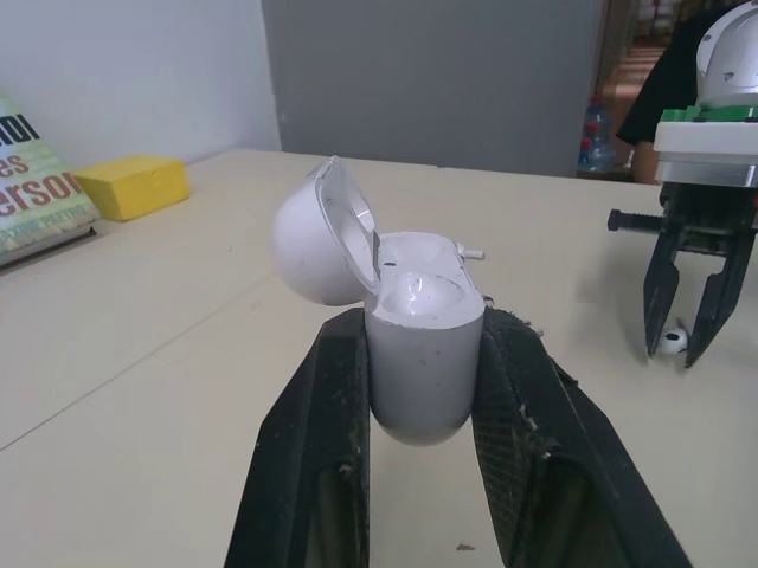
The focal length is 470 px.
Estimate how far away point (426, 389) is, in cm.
7.8
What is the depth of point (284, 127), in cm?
91.6
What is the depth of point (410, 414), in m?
0.08
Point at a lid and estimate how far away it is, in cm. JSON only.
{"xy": [325, 236], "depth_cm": 7.8}
